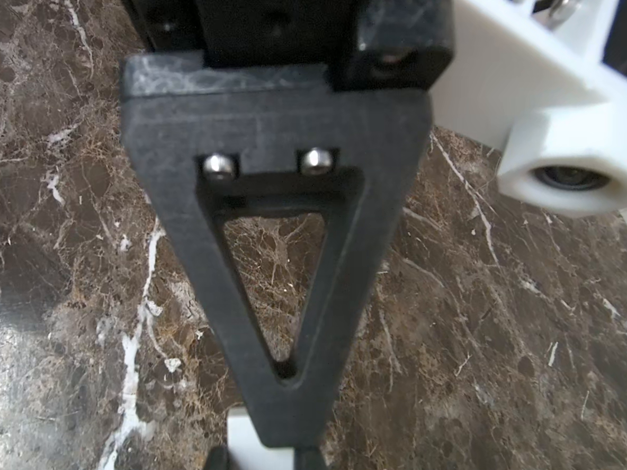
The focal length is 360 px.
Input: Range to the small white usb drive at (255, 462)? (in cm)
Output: That's 9.0cm.
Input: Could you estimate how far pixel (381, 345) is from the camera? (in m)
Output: Roughly 0.285m.
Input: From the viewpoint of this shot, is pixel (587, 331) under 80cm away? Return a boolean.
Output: True
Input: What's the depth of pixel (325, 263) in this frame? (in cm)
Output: Looks like 8.8cm.
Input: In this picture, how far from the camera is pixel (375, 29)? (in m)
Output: It's about 0.068m away.
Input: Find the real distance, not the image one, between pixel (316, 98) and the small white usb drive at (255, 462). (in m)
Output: They're about 0.085m apart.
